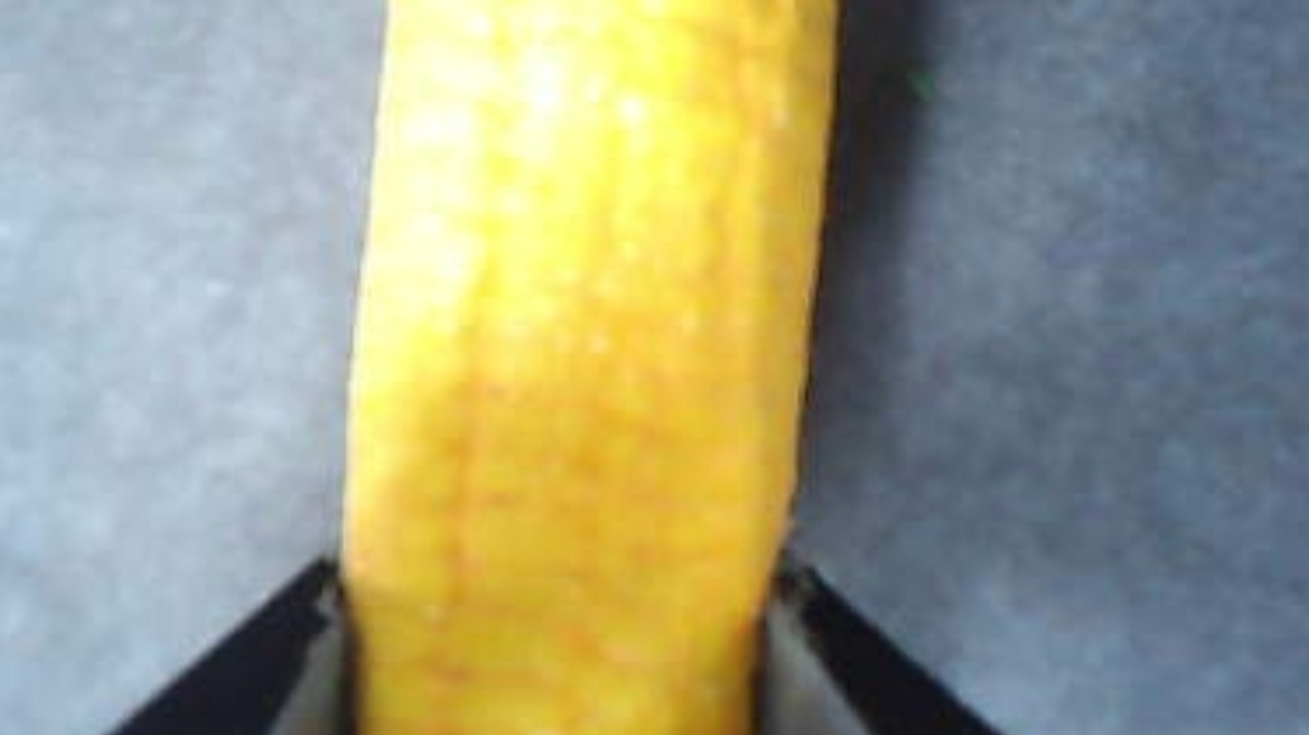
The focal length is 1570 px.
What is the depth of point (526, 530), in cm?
11.3
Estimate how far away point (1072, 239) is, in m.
0.146
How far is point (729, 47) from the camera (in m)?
0.114
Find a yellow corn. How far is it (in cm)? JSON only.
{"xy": [607, 26], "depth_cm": 11.3}
